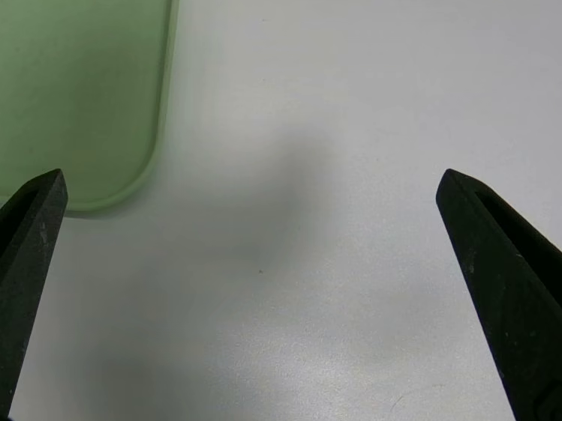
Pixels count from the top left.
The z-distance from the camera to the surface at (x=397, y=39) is 0.232 m.
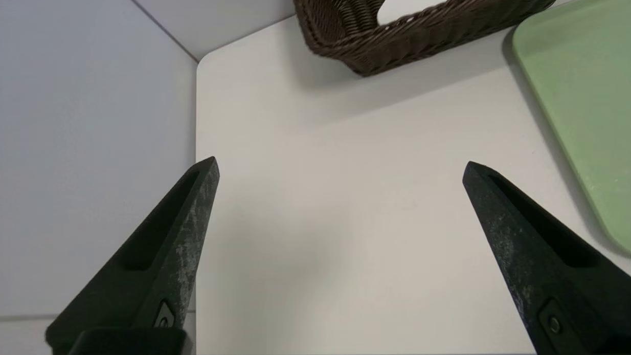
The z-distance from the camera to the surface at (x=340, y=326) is 0.328 m.
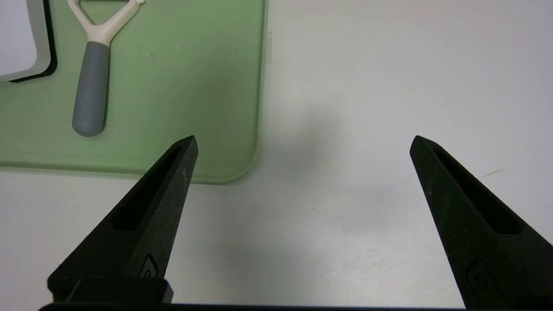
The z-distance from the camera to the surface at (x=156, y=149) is 0.255 m.
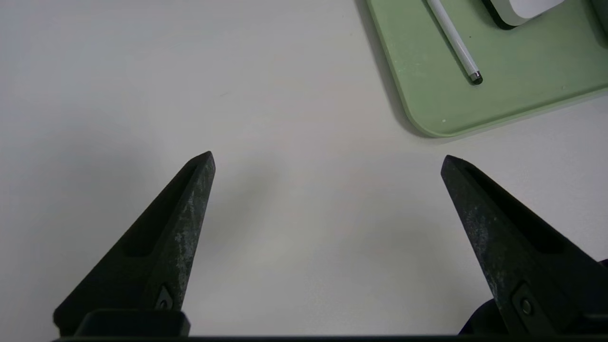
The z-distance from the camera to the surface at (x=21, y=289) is 0.240 m.
